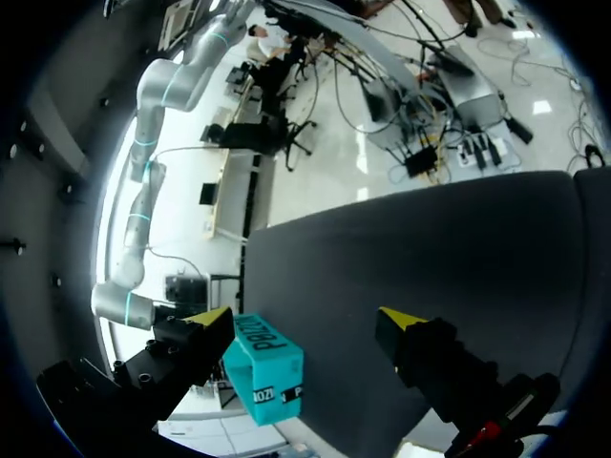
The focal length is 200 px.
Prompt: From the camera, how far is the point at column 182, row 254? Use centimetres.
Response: 261.1 cm

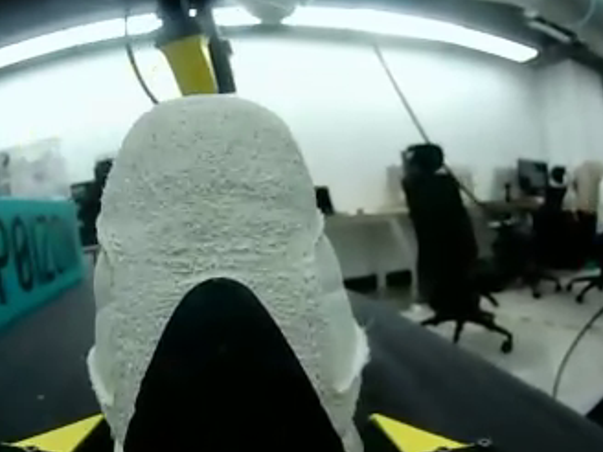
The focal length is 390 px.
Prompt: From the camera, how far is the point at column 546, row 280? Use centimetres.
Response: 307.9 cm

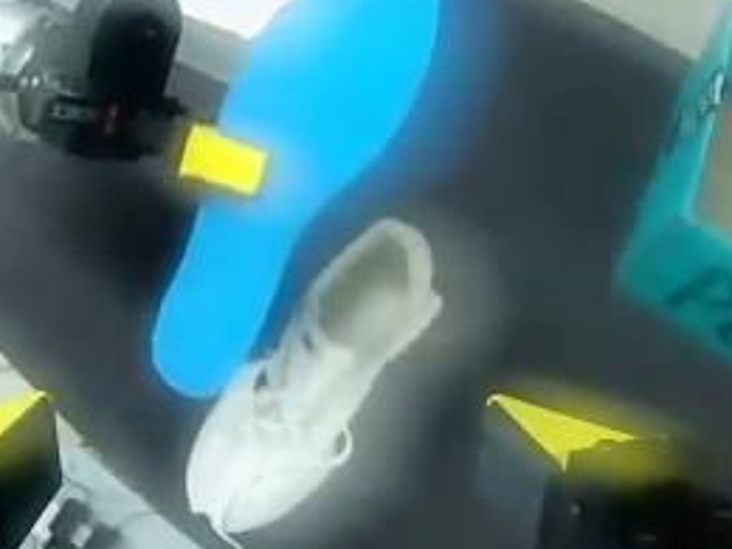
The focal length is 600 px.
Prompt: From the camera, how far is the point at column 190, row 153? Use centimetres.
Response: 27.8 cm

